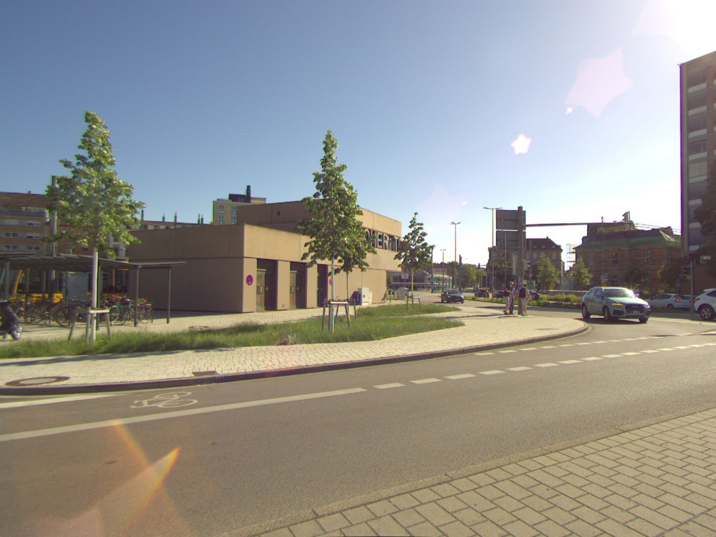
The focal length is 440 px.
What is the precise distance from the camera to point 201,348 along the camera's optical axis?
34.1 feet

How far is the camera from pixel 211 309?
24.0 m

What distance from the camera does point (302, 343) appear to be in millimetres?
10965

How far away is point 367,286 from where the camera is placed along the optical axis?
121 ft

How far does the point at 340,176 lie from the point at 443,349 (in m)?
6.37

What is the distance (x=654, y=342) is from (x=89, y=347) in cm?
1380

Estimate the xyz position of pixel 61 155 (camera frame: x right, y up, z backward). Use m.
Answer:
(-7.37, 2.71, -11.45)

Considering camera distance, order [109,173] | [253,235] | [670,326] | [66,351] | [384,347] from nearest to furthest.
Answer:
1. [384,347]
2. [66,351]
3. [109,173]
4. [670,326]
5. [253,235]

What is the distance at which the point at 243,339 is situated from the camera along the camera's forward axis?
460 inches

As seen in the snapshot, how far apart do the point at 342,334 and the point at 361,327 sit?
2.06 ft

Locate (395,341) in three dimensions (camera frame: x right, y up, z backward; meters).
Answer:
(0.94, -1.75, -10.93)

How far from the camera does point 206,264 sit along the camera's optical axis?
24687 millimetres

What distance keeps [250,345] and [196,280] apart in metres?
15.7

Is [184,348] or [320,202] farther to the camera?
[320,202]

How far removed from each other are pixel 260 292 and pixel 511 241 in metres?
15.1

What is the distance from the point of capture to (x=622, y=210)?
27.8 meters

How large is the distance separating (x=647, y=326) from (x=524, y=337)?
23.0 ft

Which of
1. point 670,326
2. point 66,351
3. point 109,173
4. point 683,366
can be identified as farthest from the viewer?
point 670,326

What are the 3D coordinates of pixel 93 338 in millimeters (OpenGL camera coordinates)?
(-6828, -1737, -11798)

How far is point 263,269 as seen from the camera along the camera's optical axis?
2591 centimetres

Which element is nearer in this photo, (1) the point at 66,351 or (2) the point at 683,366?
(2) the point at 683,366

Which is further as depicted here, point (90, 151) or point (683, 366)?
point (90, 151)

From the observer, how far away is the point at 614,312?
1966 centimetres
